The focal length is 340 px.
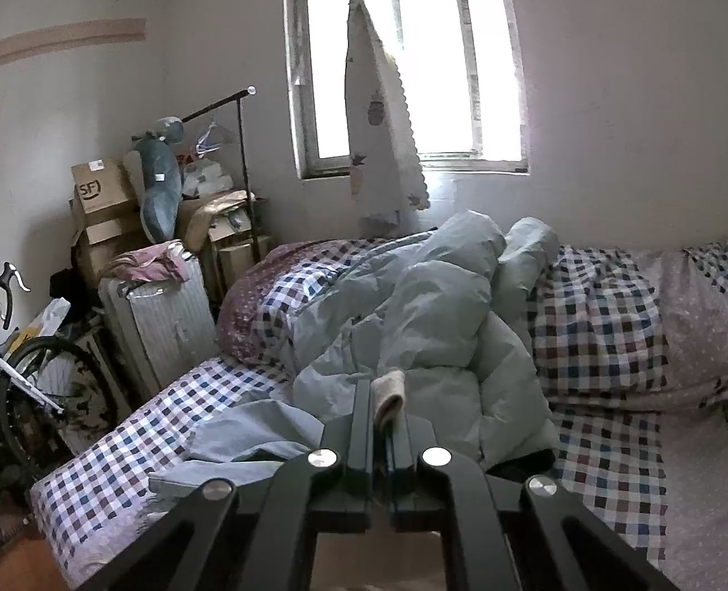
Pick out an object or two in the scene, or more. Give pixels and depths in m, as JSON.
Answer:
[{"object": "light blue cloth", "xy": [248, 438], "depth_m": 0.638}, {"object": "pale blue puffer jacket", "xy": [417, 305], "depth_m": 0.580}, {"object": "checked sheet", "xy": [104, 465], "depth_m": 0.578}, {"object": "checked duvet", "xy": [634, 315], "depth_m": 0.591}, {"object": "suitcase", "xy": [160, 321], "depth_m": 1.197}]

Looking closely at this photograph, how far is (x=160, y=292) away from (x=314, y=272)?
664mm

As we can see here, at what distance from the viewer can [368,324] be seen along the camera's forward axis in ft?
2.397

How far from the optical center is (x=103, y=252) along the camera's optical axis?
1270mm

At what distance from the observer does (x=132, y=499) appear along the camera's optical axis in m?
0.506

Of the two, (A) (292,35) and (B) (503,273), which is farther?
(A) (292,35)

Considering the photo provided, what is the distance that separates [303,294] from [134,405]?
4.150 ft

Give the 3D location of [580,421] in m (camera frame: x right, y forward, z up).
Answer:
(0.476, 0.613, -0.279)

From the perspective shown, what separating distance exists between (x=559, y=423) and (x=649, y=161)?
85.0 cm

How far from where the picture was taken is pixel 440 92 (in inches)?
43.96

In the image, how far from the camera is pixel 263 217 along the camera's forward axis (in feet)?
5.241

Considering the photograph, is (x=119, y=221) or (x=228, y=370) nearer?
(x=228, y=370)

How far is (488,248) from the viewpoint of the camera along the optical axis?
0.643 meters

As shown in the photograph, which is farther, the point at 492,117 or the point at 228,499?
the point at 492,117

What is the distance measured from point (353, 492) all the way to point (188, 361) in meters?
1.466

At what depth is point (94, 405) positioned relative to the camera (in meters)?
1.233

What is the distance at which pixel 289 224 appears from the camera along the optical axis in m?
1.589

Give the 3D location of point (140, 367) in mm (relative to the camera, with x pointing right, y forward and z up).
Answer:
(-957, 1219, -301)
